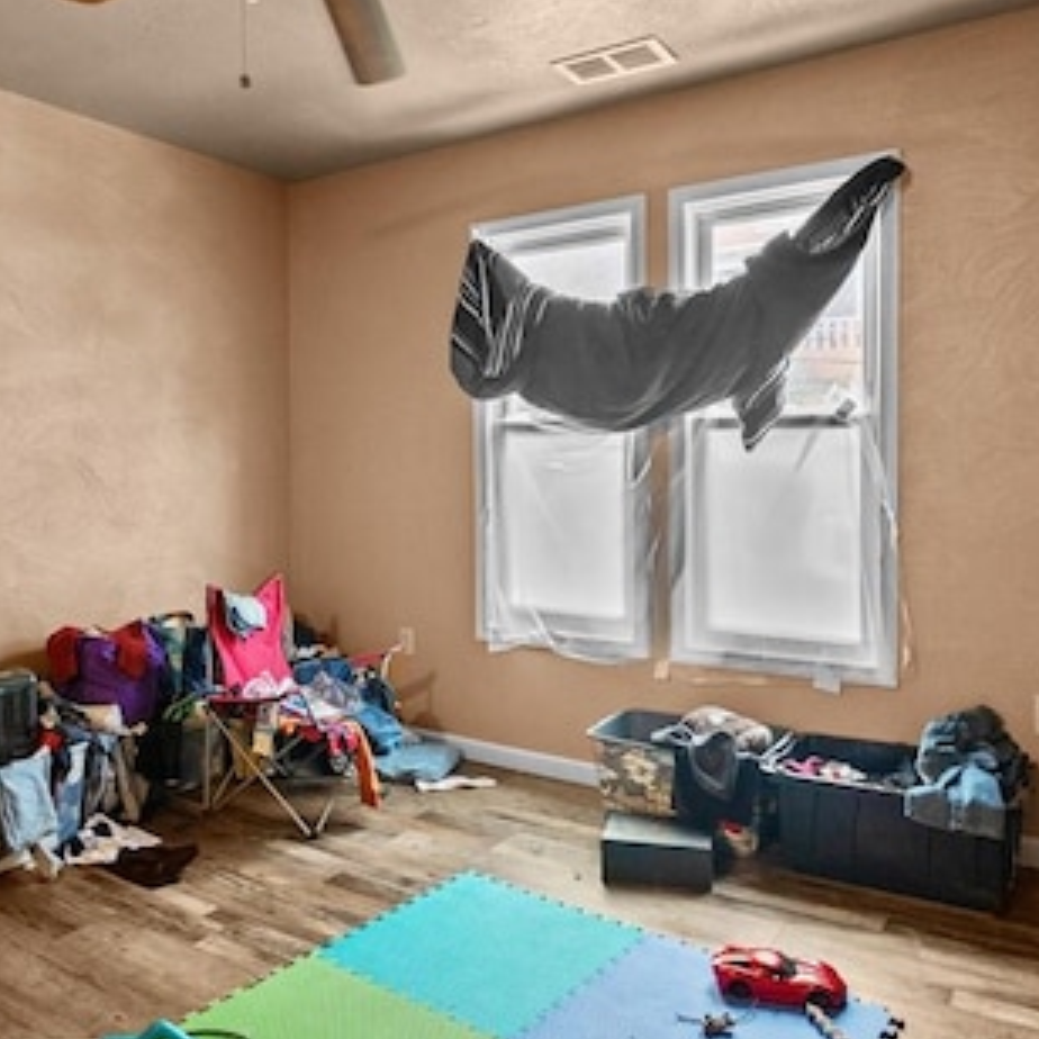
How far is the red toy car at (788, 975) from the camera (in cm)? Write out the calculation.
Edge pixels: (711, 971), (848, 987)
True size: about 32.6 cm
Apparent size = sqrt((848 - 711)^2 + (987 - 971)^2) = 138 px
Focal length: about 960 px
Depth = focal length * true size / apparent size = 960 * 32.6 / 138 = 226.8 cm
